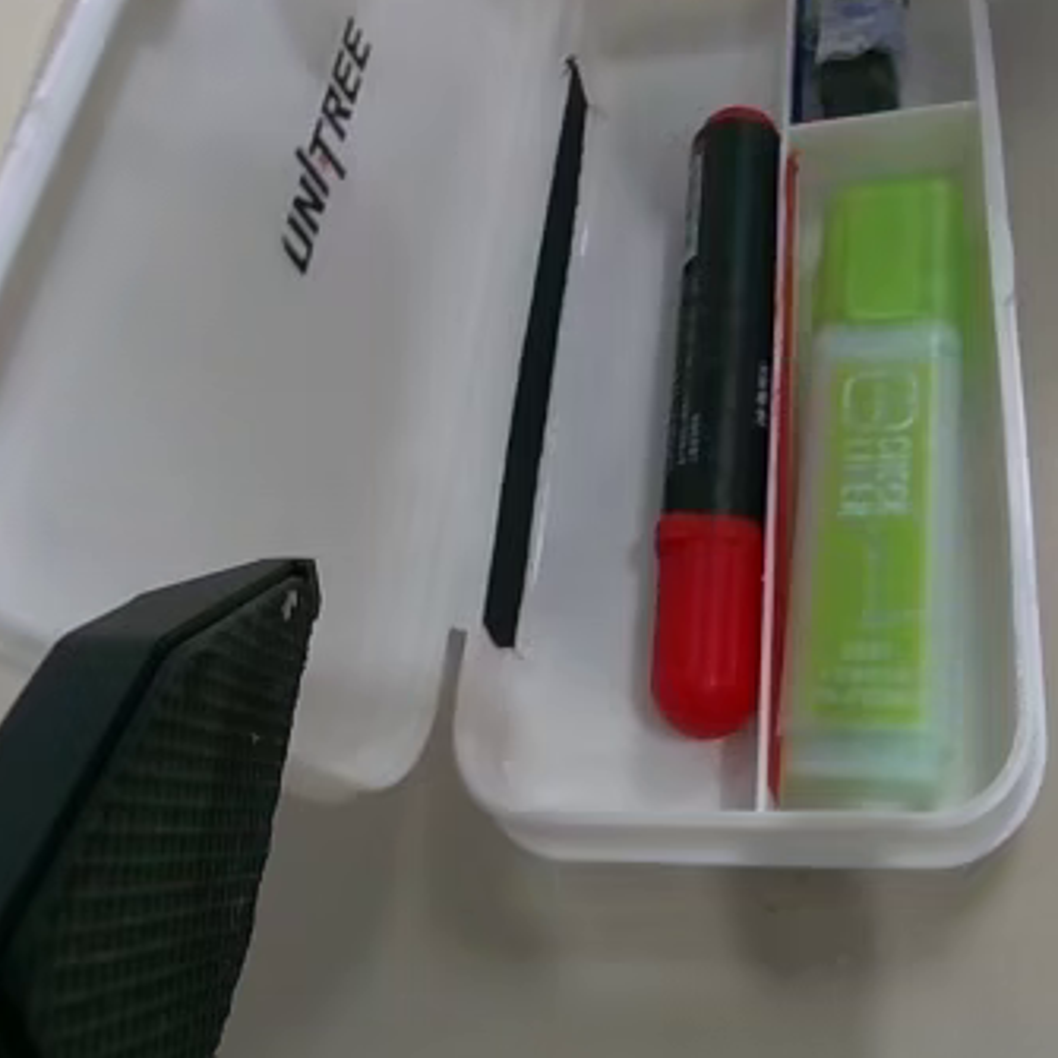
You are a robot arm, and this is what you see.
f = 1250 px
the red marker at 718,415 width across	1.7 cm
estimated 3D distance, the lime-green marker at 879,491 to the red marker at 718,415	3.0 cm
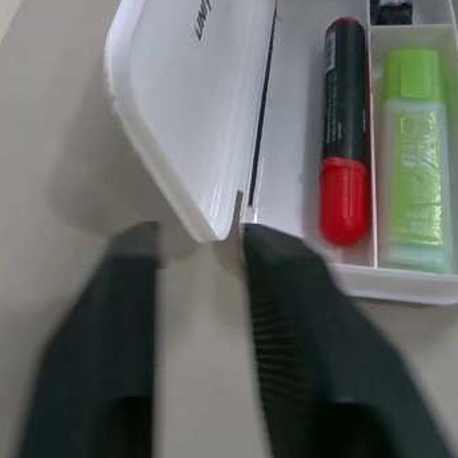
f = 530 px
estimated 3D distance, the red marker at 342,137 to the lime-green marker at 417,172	3.2 cm
